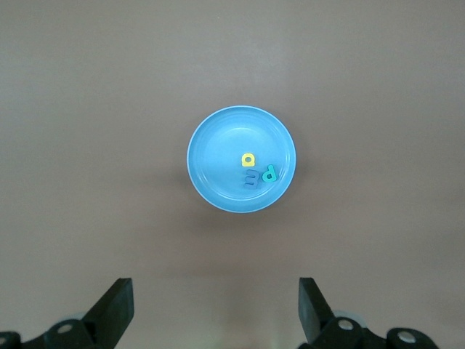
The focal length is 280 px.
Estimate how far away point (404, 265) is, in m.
0.582
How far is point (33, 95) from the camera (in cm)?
50.8
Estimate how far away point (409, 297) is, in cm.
59.9
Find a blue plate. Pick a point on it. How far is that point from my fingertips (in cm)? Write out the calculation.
Where the fingertips would meet: at (217, 284), depth: about 16.4 cm
Blue plate: at (240, 185), depth: about 53.8 cm
Forward = object depth - fingertip depth = 53.8 - 16.4 = 37.4 cm
Right of the fingertips: about 2.1 cm
Down from the fingertips: about -4.7 cm
Total distance = sqrt(forward^2 + right^2 + down^2) = sqrt(37.4^2 + 2.1^2 + (-4.7)^2) = 37.8 cm
